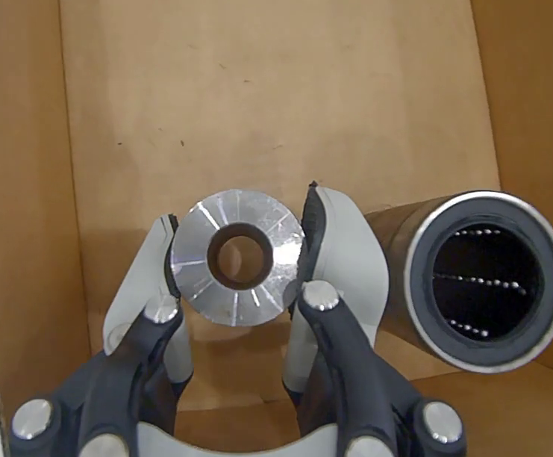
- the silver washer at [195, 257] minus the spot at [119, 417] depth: 4.3 centimeters
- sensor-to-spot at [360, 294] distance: 9.9 centimeters
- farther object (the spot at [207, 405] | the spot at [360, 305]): the spot at [207, 405]
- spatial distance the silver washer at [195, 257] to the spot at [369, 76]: 12.6 centimeters
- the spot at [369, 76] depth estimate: 17.2 centimeters
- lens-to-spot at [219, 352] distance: 16.2 centimeters
